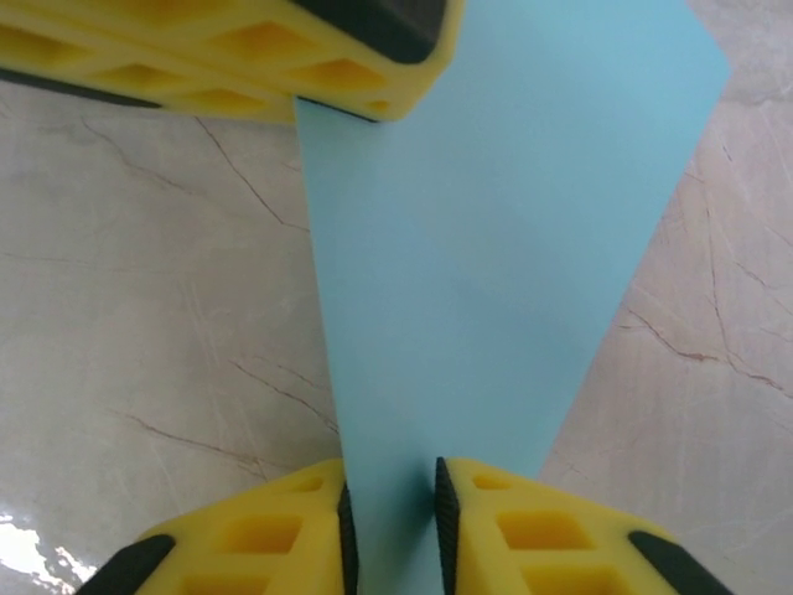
How far in the gripper's pointing direction does the sheet located at (496, 236) lie beyond the fingertips in inches?
about 1.5 in

gripper has to go left to reach the sheet located at (496, 236)? Yes or no?
no

On the wrist camera, does the arm need to shift up or down to be pointed dead at the sheet located at (496, 236)?
up

